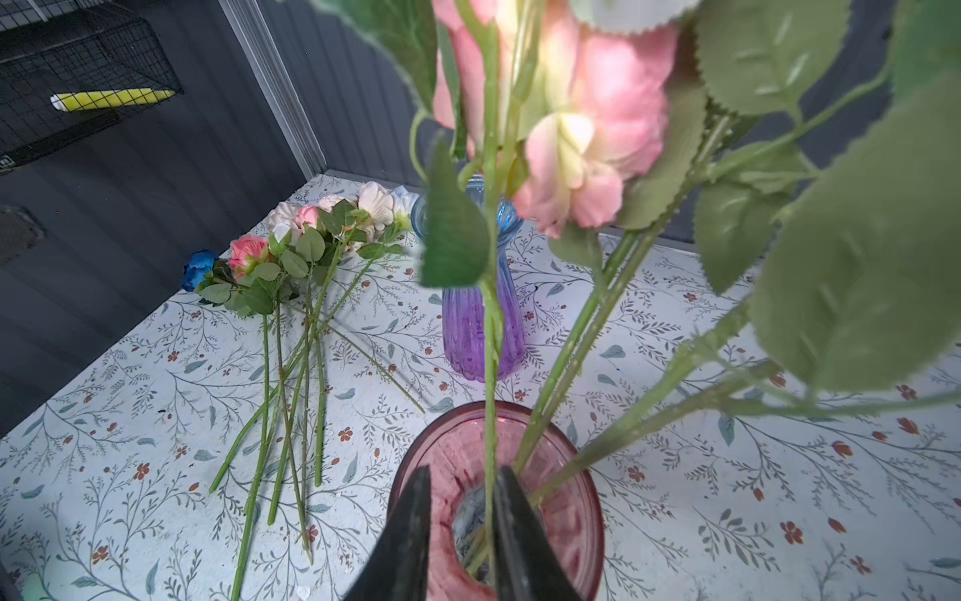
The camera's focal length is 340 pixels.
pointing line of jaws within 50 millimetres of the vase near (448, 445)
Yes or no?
No.
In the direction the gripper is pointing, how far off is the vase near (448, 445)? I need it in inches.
2.8 inches.
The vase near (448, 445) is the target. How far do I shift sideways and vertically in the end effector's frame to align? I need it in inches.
Left by 0.2 inches / down by 2.8 inches.
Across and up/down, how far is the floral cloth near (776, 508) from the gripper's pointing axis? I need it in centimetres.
Right by 29.5 centimetres / down by 22.1 centimetres.
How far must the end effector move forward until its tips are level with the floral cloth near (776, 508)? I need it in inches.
5.2 inches.
